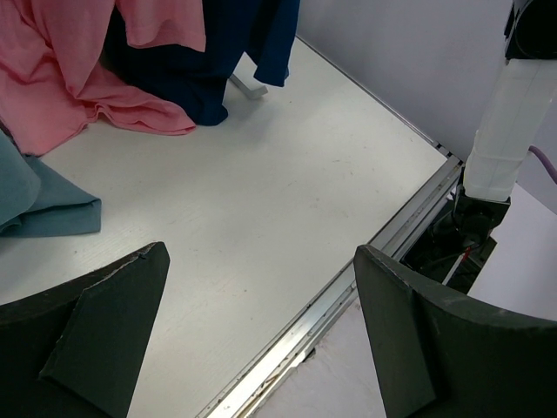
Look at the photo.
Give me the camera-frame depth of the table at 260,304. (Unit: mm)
452
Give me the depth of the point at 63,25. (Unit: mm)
467
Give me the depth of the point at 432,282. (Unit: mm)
99
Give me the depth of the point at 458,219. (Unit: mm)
505
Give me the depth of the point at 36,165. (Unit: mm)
459
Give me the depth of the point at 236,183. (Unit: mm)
548
